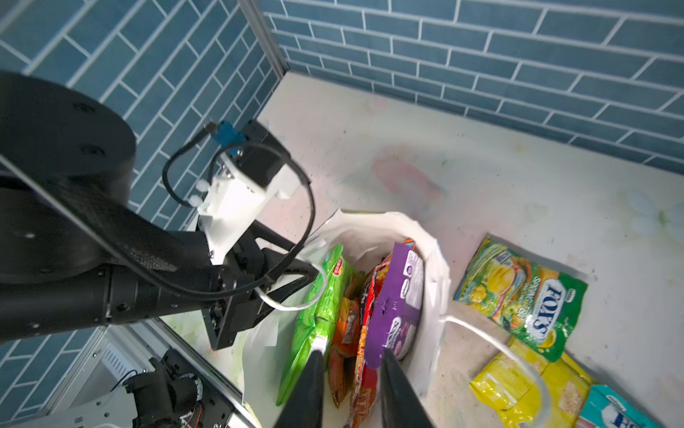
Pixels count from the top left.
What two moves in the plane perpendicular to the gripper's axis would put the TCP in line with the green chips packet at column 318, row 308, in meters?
0.035 left and 0.134 down
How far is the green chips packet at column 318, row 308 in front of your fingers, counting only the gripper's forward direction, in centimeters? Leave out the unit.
15.9
